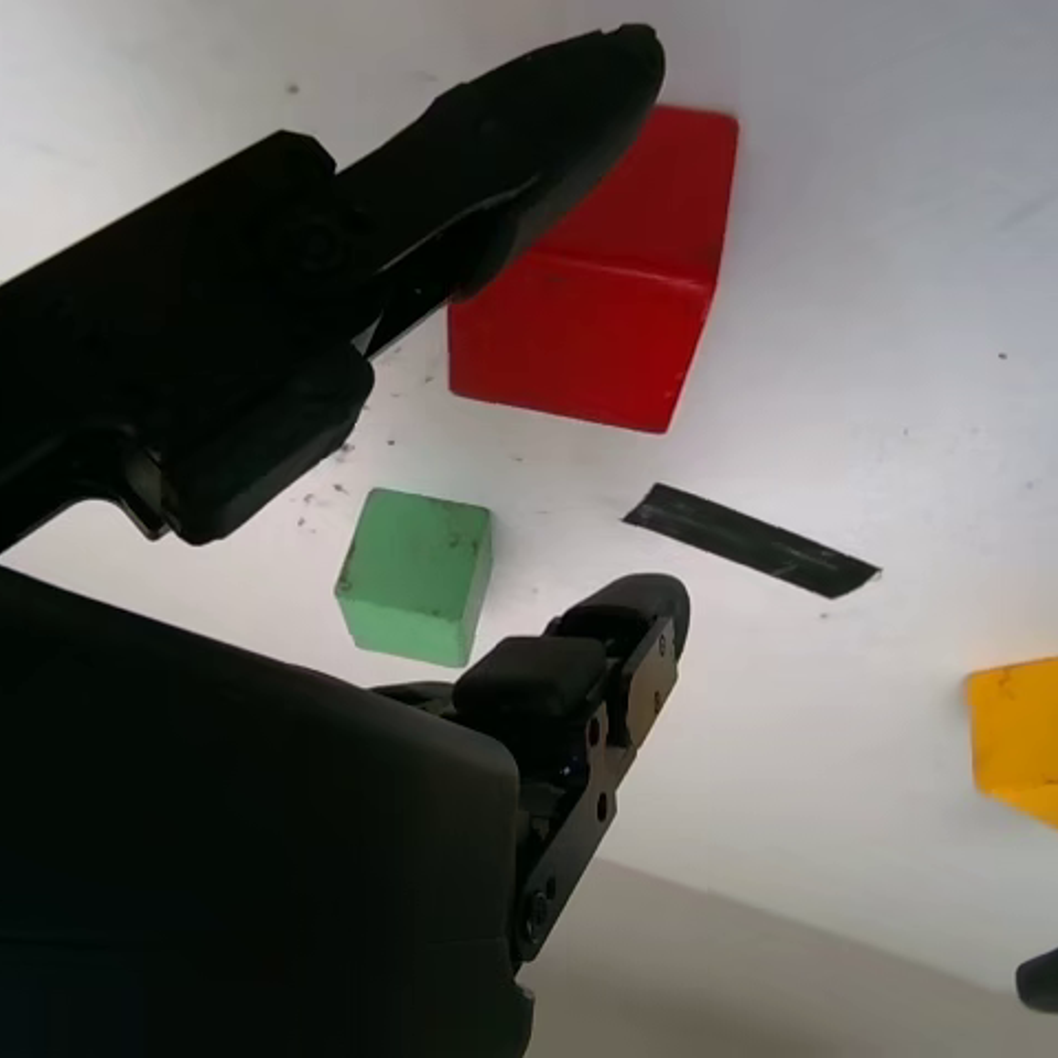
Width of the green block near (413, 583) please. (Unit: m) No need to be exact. Approximately 0.05 meters
